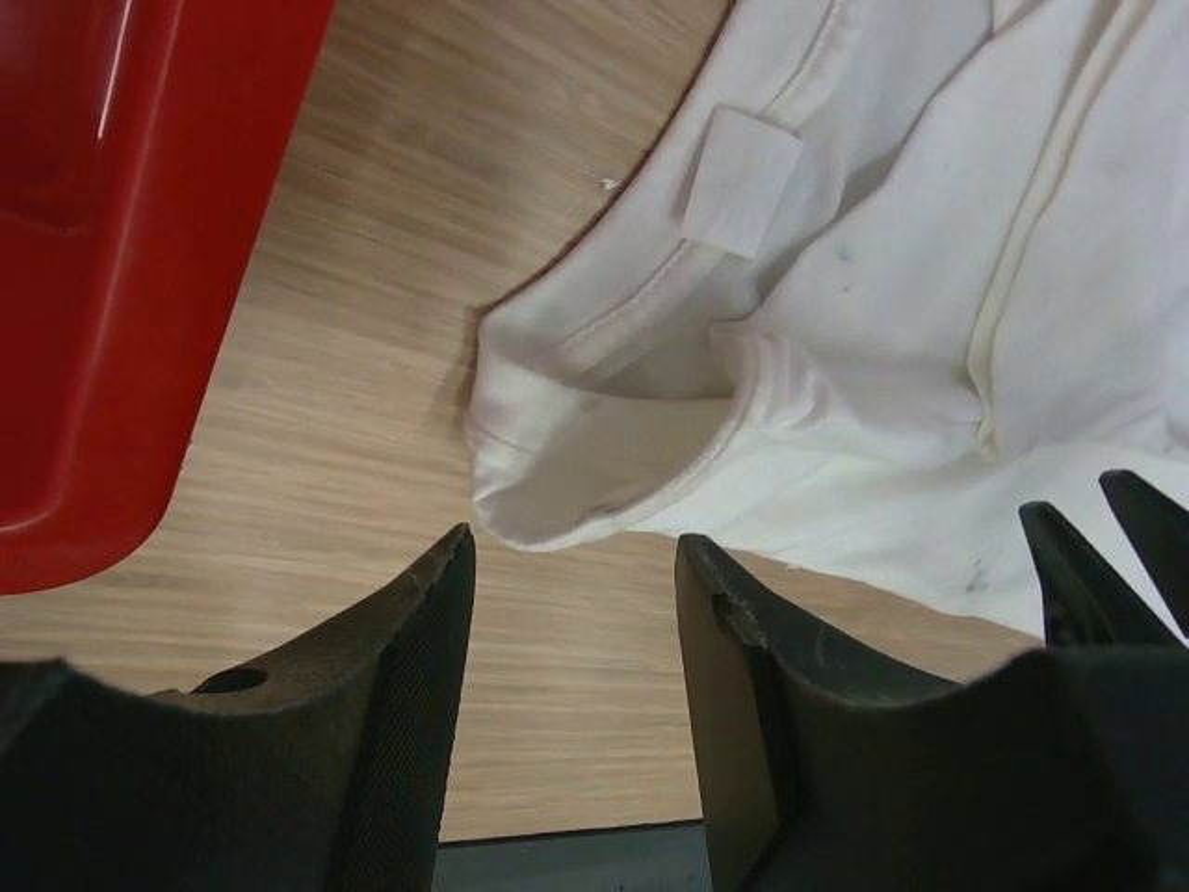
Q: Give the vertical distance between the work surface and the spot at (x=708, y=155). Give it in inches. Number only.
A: 0.0
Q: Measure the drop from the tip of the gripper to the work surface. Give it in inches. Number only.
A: 2.5
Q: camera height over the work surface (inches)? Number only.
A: 6.4
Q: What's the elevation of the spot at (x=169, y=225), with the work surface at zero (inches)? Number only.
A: 3.0
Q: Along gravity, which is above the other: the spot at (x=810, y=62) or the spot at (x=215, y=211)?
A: spot at (x=215, y=211)
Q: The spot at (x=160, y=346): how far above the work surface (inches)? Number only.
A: 3.0
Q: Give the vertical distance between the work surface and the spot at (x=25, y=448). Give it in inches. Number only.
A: 2.7
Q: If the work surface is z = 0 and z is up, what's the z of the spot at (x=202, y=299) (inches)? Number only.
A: 3.0
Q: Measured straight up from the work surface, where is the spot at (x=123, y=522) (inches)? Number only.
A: 3.0
